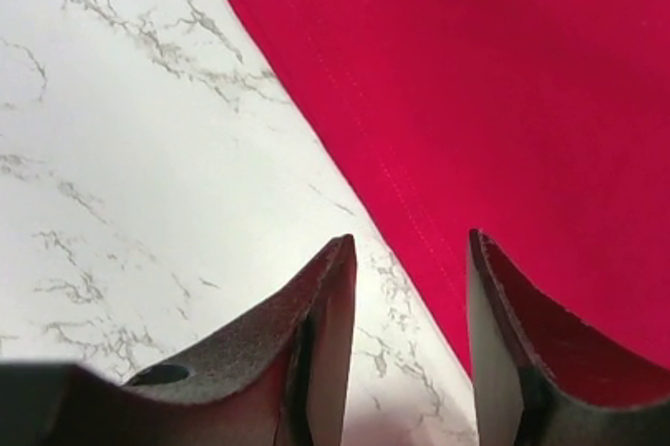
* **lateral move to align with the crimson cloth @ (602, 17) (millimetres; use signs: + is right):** 67
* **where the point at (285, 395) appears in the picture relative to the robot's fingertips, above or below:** below
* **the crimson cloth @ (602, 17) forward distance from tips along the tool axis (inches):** 4.1
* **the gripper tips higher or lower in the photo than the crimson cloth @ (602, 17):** lower
